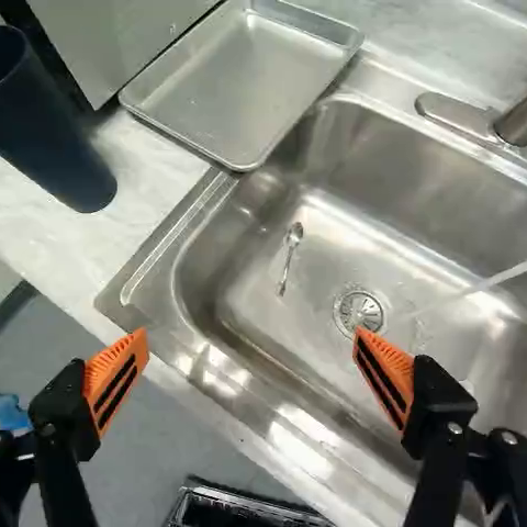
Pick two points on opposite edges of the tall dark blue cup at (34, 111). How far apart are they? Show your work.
True size: about 7.9 cm
Opposite edges: (0, 155), (56, 84)
Apparent size = sqrt((56 - 0)^2 + (155 - 84)^2) = 90 px
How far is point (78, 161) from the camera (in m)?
0.268
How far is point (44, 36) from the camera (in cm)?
25.3
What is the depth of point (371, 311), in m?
0.495
